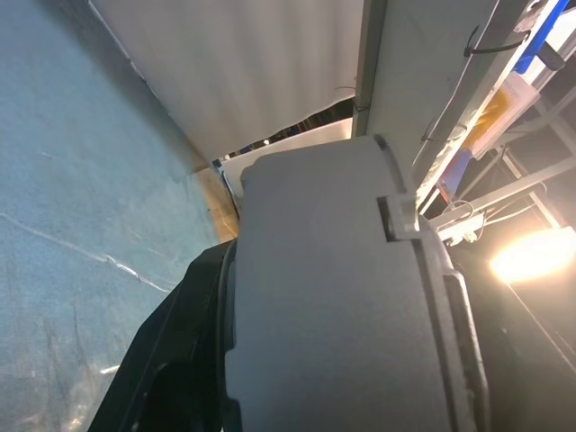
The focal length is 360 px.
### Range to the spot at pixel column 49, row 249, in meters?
~0.188 m

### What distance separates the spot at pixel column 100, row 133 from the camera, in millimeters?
~329 mm

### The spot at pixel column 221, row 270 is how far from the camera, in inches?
~3.0 in

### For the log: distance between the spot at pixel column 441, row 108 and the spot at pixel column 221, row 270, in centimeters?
~41.4 cm

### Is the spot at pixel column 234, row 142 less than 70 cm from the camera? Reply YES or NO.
NO

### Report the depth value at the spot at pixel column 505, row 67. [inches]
~13.0 in

